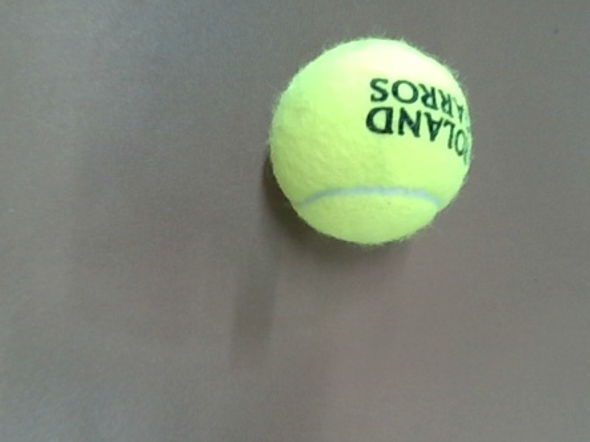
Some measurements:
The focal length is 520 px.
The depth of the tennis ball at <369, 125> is 150 millimeters.
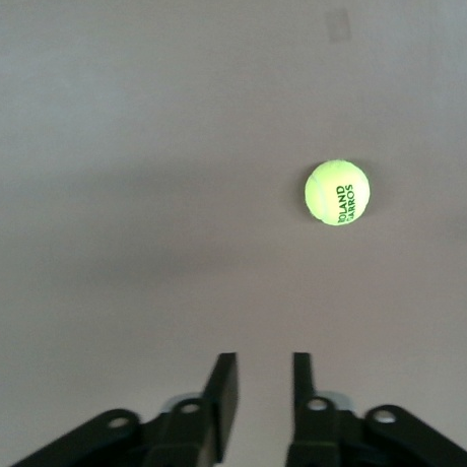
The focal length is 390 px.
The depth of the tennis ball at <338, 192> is 389 millimeters.
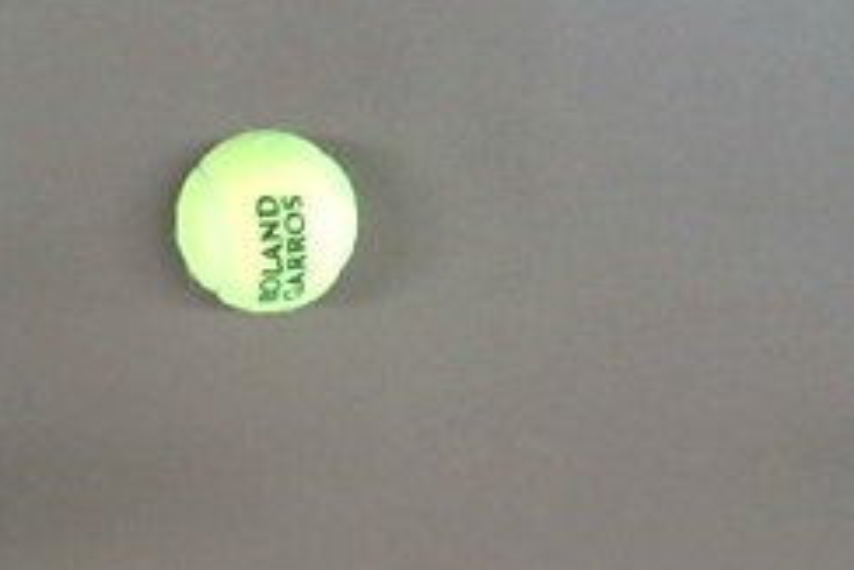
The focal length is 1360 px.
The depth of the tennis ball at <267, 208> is 486 millimeters.
